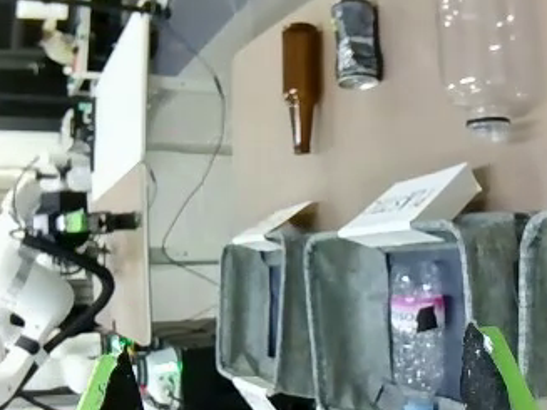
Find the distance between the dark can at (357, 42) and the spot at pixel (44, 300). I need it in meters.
0.613 m
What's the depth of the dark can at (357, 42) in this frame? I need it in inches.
28.9 in
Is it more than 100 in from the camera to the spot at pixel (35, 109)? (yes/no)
Yes
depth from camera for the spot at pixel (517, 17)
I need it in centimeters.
53.7 cm
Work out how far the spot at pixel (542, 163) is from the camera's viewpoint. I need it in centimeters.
50.7 cm
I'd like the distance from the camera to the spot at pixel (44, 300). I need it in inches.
35.9 in
